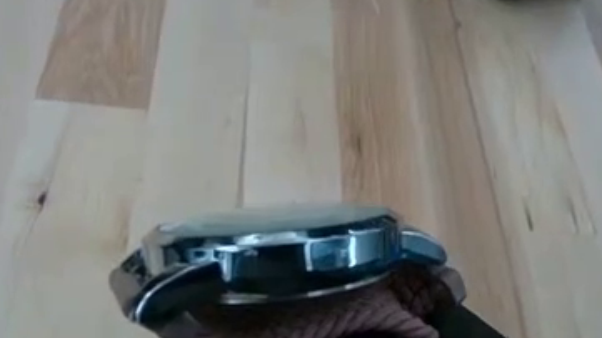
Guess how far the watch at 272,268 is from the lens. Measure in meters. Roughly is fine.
0.08 meters

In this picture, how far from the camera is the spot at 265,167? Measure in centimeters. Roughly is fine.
25 centimeters

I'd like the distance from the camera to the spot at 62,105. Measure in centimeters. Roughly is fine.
24 centimeters

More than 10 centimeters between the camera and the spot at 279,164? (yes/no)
yes

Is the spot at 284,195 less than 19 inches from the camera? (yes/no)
yes

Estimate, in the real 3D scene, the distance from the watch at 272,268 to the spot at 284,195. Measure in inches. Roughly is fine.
6 inches

